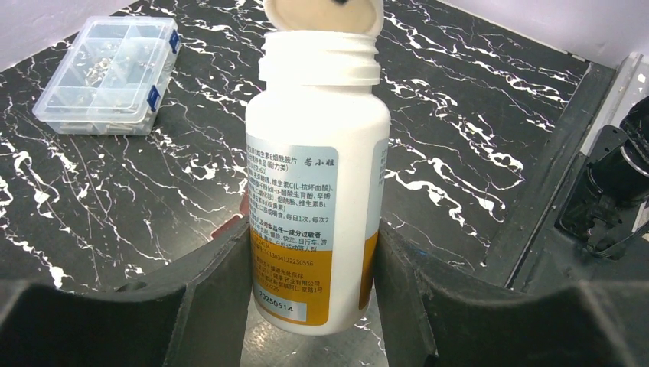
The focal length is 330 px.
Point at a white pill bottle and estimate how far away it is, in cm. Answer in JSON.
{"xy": [316, 116], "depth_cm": 9.3}
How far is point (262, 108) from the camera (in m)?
0.098
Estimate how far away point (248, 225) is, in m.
0.131
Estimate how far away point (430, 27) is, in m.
0.574
